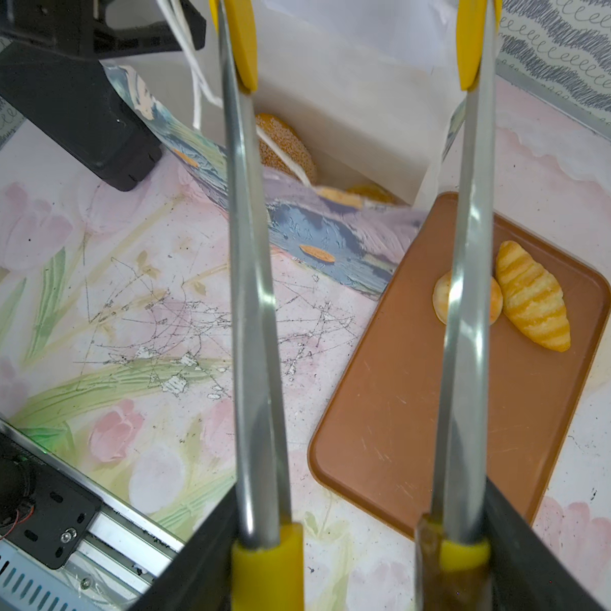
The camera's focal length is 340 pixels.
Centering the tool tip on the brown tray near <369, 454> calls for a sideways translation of 0.013 meters to the right.
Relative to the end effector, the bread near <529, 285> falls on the right.
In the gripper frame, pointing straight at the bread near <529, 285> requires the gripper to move down.
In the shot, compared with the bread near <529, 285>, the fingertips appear lower.
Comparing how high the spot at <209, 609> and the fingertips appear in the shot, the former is lower.
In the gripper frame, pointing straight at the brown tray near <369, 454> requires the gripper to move down.
